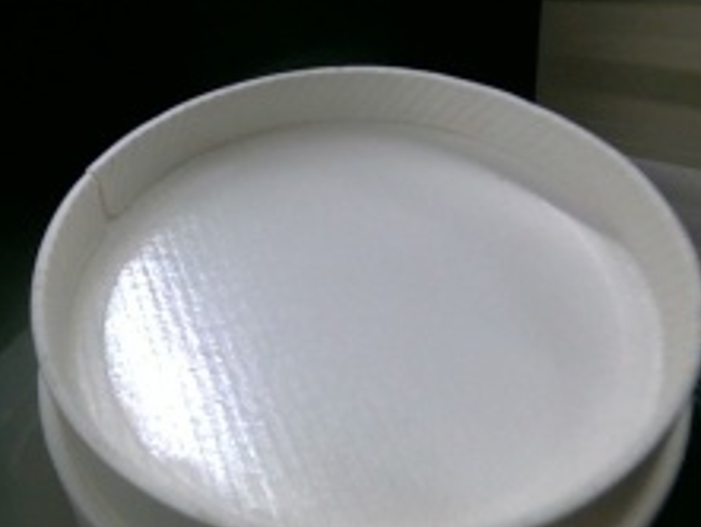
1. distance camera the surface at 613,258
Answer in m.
Maybe 0.081 m.
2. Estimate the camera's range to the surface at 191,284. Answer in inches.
Roughly 3.0 in from the viewpoint.
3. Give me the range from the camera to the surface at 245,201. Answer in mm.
I'd estimate 87 mm.
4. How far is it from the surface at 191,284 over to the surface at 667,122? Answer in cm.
roughly 176.4 cm
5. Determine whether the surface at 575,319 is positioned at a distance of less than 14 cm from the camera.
yes
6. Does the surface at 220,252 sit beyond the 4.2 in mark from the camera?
no
